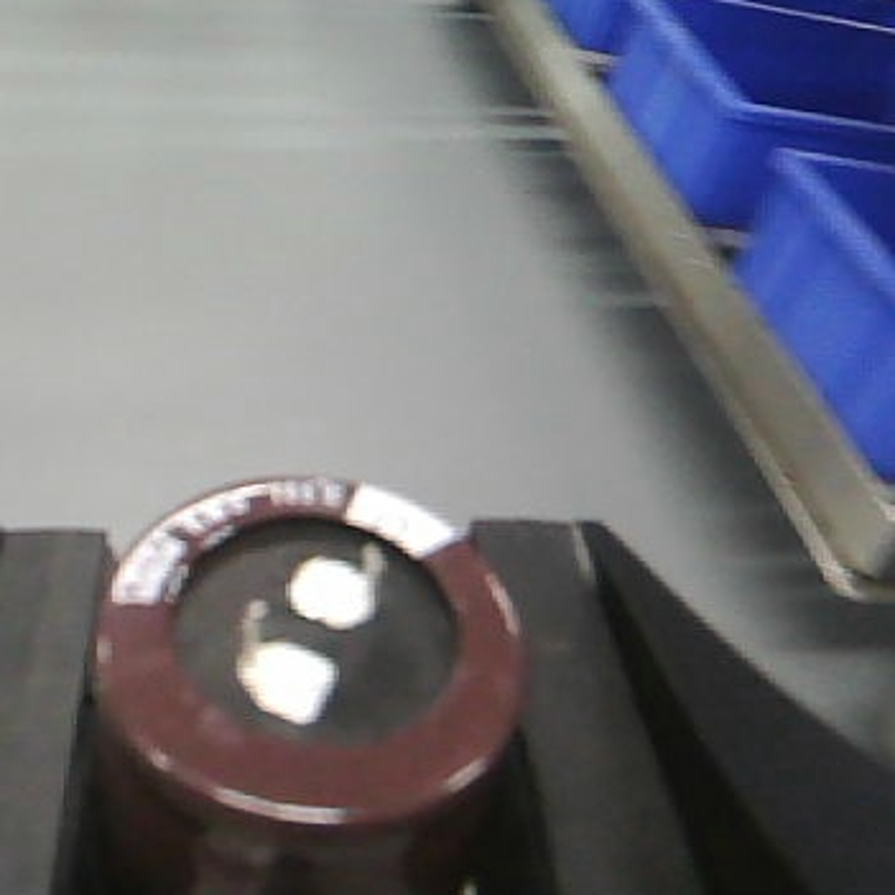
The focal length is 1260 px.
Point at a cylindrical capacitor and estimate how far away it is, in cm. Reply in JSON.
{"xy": [312, 684], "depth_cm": 9.9}
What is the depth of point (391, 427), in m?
1.670
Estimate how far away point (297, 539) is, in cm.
10.8
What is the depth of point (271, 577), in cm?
10.5
